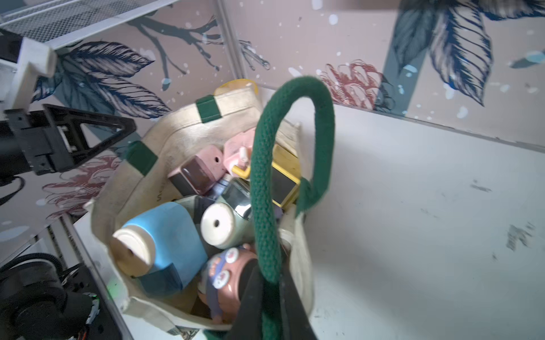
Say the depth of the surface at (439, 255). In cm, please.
32.1

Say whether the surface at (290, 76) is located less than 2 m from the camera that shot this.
yes

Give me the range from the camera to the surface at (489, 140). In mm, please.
438

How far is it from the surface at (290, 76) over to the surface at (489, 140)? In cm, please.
56.8

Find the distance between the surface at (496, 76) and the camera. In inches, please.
15.8

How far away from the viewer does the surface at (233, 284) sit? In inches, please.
7.7

